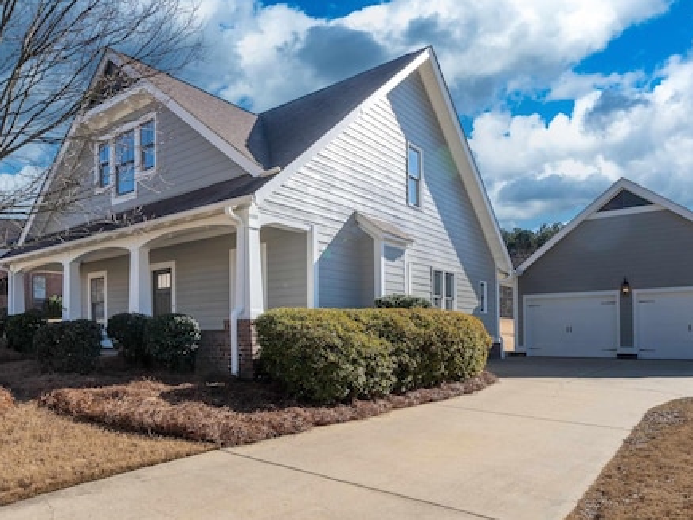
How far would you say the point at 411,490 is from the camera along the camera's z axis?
16.1 ft

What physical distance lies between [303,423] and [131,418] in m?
2.06

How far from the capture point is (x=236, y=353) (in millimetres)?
9704

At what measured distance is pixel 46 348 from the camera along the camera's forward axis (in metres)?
10.6

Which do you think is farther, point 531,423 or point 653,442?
point 531,423

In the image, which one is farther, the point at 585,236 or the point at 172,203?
the point at 585,236

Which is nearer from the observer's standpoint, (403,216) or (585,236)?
(403,216)

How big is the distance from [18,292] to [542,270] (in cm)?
1722

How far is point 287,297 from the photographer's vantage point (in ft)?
39.7

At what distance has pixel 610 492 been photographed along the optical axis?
4.86 metres

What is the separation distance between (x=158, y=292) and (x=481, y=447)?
10446 millimetres

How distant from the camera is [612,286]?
20055 mm

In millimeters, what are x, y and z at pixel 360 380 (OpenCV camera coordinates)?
(192, 1719, 8374)

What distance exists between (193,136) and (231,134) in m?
0.95

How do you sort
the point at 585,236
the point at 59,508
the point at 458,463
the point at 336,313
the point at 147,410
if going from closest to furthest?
the point at 59,508, the point at 458,463, the point at 147,410, the point at 336,313, the point at 585,236

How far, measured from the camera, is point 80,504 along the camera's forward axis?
4.31 meters

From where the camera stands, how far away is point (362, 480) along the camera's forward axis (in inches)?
202

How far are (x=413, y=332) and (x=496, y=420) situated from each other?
226 cm

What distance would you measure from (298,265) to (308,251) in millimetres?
512

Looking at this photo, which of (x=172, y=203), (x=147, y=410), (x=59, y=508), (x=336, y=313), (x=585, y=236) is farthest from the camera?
(x=585, y=236)

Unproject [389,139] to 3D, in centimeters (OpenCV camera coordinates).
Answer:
(104, -298, 1457)

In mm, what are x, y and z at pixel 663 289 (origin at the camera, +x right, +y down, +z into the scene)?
(9948, 931, 19202)

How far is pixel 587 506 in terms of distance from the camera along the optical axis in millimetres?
4600
